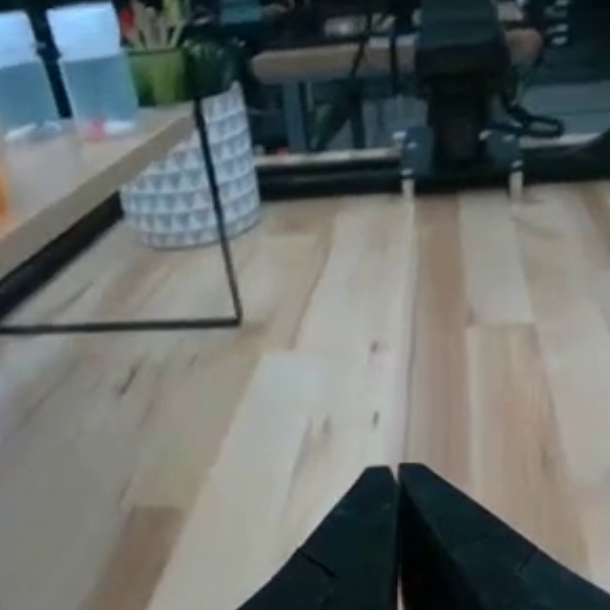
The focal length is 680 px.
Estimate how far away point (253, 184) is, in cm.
66.5
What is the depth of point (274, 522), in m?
0.310
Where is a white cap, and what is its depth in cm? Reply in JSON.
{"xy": [85, 26], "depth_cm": 33.6}
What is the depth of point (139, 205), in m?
0.623
